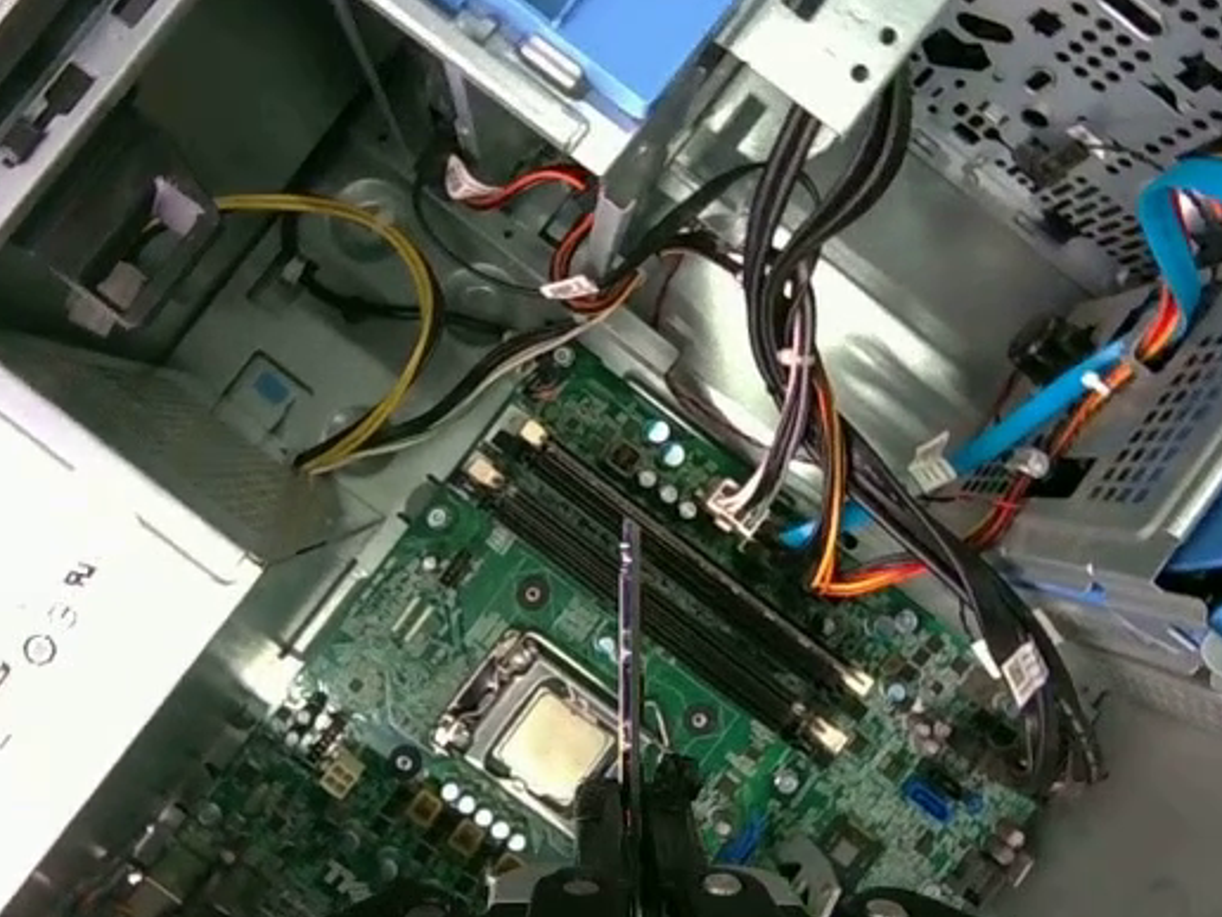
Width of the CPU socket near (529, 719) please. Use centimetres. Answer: About 5.7 cm
